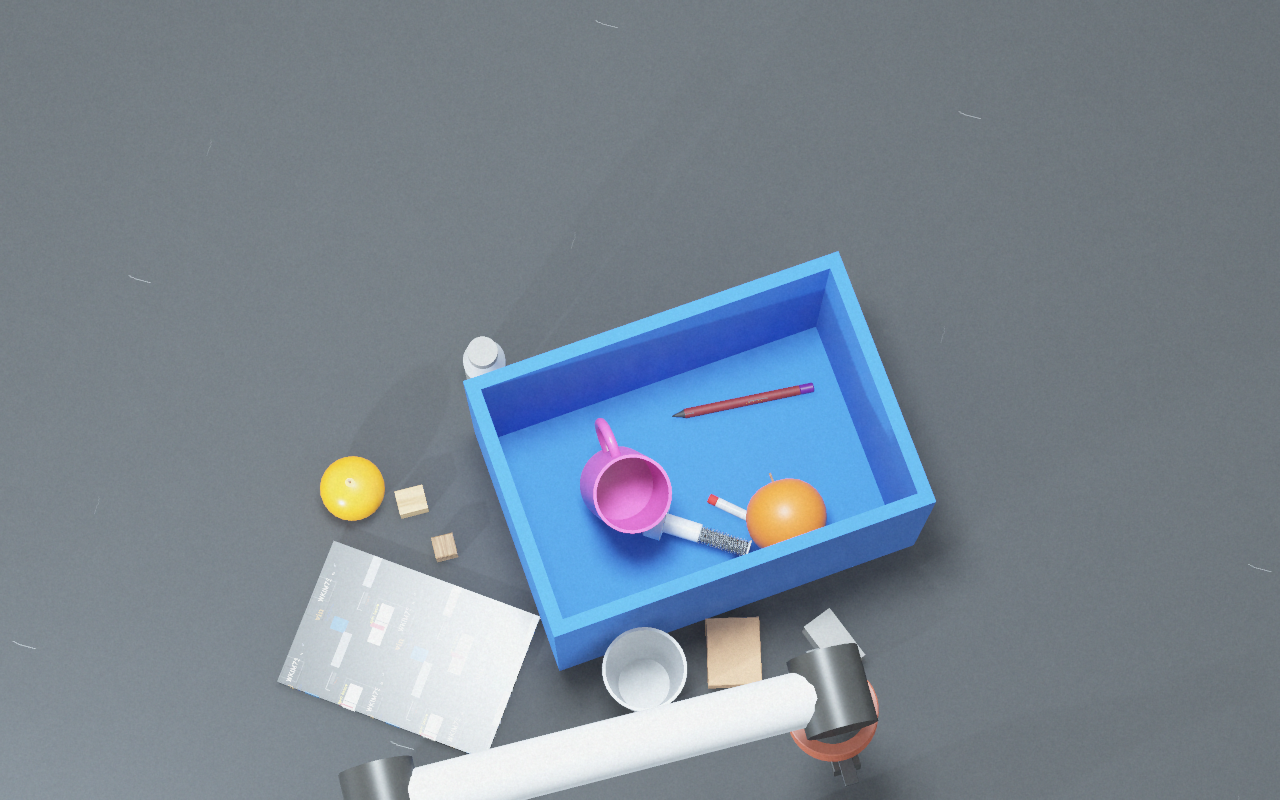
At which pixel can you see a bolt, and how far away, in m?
(697, 534), 2.902 m

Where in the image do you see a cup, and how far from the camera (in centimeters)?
(644,668), 289.7 centimeters

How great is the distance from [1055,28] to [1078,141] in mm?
127

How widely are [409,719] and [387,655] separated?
2.68 inches

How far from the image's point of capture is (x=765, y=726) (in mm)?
2480

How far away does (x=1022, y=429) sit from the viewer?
2.96m

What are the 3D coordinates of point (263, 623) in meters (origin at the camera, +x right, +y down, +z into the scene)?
(-0.378, 0.225, 2.911)

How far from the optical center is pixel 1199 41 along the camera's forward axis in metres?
3.06

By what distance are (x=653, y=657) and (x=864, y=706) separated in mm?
440

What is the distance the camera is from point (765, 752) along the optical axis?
2.88 metres

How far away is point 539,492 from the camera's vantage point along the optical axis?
2940 mm

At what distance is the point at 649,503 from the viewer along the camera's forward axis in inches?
113.96

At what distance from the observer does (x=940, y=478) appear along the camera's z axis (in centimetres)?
294.8

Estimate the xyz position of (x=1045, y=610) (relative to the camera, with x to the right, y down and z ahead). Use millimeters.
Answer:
(408, 212, 2917)

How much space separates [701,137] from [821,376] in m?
0.29

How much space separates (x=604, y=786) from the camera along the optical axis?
2.87 metres
